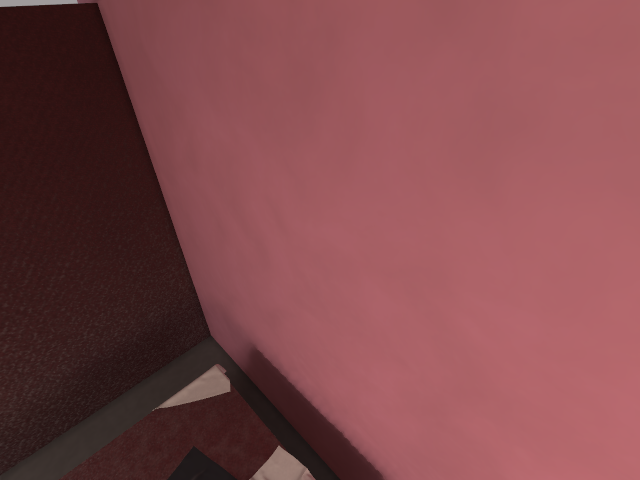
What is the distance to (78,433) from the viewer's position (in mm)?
2048

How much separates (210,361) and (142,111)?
170.7 centimetres

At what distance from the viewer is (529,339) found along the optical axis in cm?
60.6

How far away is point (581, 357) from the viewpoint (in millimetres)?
551

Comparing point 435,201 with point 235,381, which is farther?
point 235,381

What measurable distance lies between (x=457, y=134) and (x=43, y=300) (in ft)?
6.528

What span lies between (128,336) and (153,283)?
37.3cm

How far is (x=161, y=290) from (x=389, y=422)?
5.249 feet

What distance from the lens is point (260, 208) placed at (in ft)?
3.676

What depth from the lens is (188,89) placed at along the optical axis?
3.663 feet

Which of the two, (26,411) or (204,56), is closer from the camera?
(204,56)

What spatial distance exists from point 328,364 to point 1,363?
5.341 feet

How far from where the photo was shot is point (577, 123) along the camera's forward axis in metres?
0.422

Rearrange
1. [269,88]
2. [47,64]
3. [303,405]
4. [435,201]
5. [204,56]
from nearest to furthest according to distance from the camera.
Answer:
[435,201], [269,88], [204,56], [47,64], [303,405]

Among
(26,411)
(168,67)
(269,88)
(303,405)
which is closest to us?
(269,88)

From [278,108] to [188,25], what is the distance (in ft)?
1.337

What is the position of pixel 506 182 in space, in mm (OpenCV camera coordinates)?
(284, -88, 515)

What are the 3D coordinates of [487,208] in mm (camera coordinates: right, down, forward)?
(275, -52, 555)

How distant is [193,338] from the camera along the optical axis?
2.485m

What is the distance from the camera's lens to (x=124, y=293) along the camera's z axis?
1948 millimetres

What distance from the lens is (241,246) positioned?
1.383 meters

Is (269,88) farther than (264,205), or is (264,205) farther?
(264,205)

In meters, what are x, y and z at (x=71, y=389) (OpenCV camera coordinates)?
(-1.443, 0.868, 1.964)
